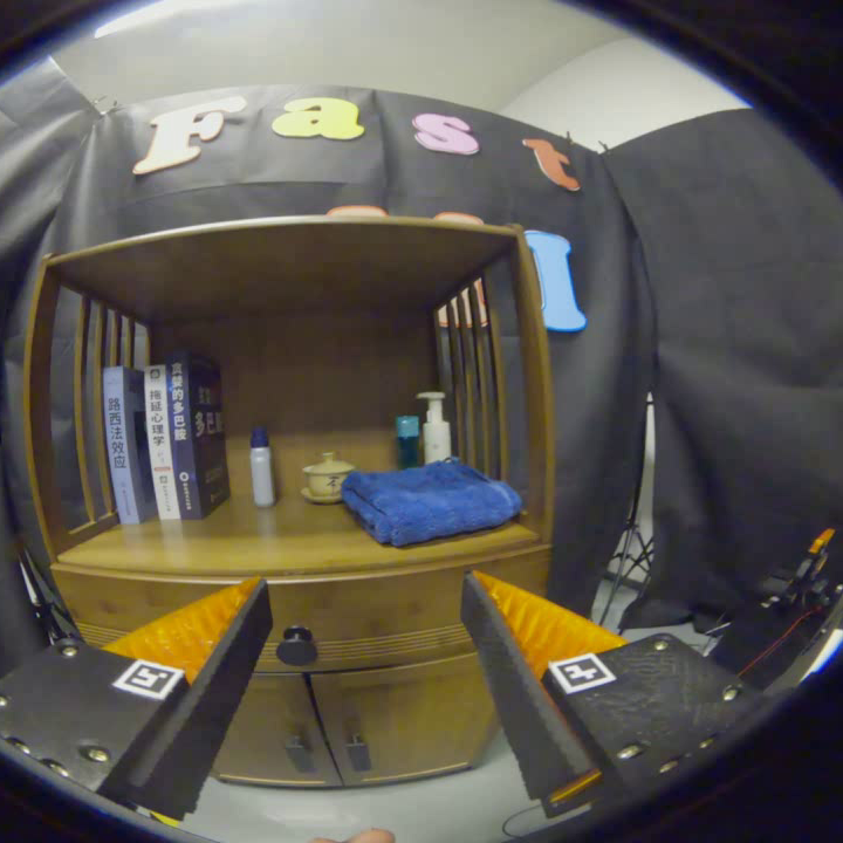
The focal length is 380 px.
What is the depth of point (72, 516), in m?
0.58
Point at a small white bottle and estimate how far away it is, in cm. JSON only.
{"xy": [264, 499], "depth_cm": 56.9}
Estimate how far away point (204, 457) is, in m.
0.53
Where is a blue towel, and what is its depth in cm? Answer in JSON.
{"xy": [415, 505], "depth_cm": 38.0}
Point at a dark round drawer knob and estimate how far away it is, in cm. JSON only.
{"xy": [295, 651], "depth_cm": 28.4}
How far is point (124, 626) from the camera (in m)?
0.29
